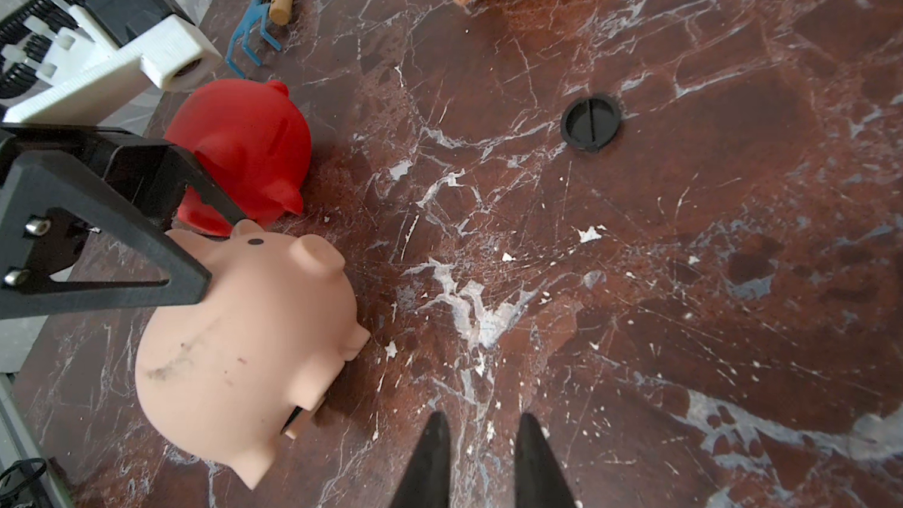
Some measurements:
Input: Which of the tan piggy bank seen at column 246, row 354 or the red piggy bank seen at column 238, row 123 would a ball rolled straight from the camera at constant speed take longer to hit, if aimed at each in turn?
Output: The red piggy bank.
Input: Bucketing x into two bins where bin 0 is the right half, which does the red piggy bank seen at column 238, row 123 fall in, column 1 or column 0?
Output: Column 1.
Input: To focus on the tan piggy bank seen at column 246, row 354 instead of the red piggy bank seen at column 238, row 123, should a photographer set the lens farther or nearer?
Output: Nearer.
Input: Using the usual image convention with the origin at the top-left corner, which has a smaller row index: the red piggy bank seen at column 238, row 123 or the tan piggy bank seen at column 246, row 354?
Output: The red piggy bank.
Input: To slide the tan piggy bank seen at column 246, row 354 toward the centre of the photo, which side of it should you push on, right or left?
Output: Left.
